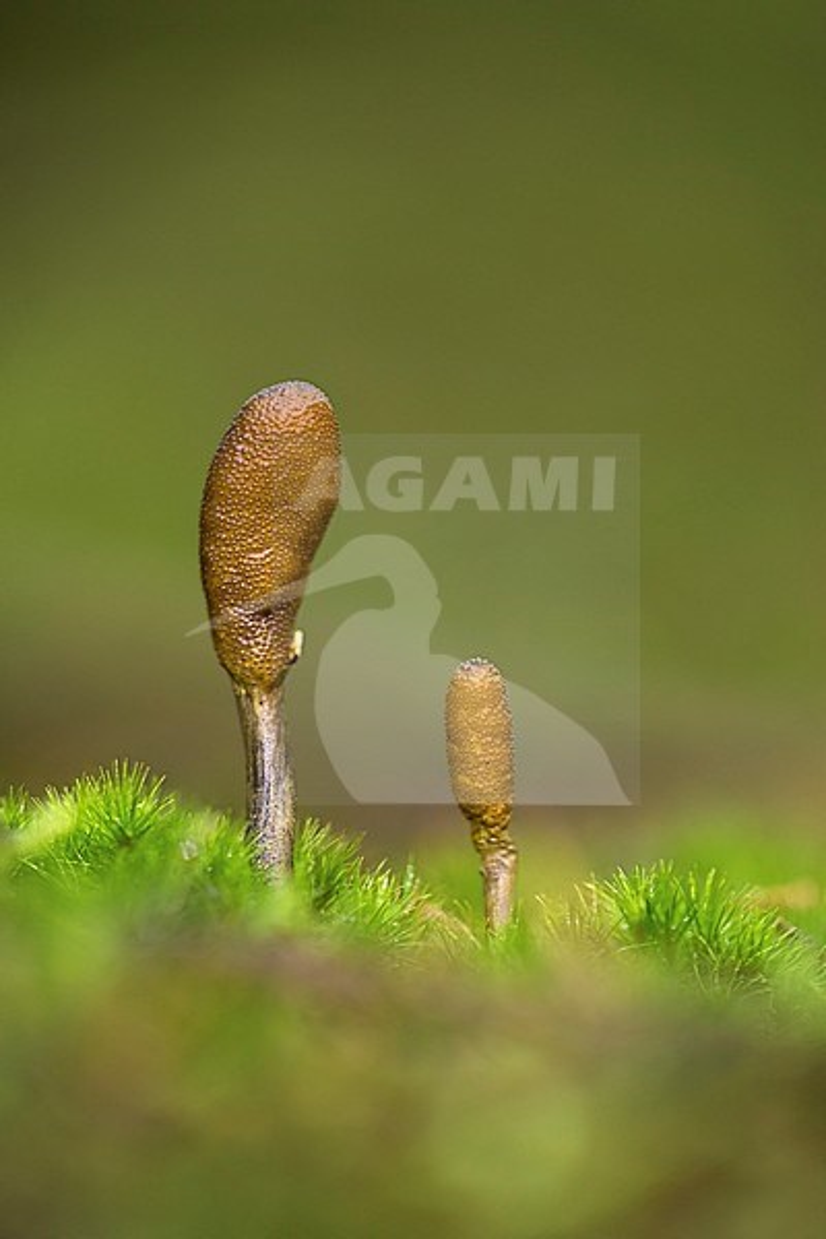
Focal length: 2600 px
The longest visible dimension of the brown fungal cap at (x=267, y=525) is two centimetres.
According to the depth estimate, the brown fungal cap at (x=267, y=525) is eighteen centimetres from the camera.
